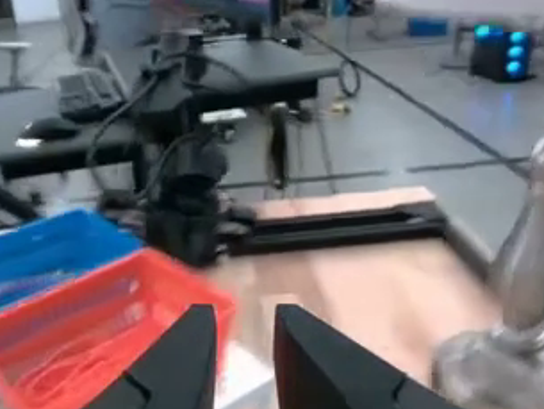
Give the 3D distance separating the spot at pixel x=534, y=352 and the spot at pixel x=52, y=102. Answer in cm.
125
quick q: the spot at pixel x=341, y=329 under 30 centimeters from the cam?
Nope
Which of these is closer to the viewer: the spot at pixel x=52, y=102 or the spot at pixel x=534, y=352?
spot at pixel x=534, y=352
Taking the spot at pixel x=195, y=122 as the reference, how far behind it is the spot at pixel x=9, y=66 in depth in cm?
291
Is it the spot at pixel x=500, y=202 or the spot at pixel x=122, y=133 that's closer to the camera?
spot at pixel x=122, y=133
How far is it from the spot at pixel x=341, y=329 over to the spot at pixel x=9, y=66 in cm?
355
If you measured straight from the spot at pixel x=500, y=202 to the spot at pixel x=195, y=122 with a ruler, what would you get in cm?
260
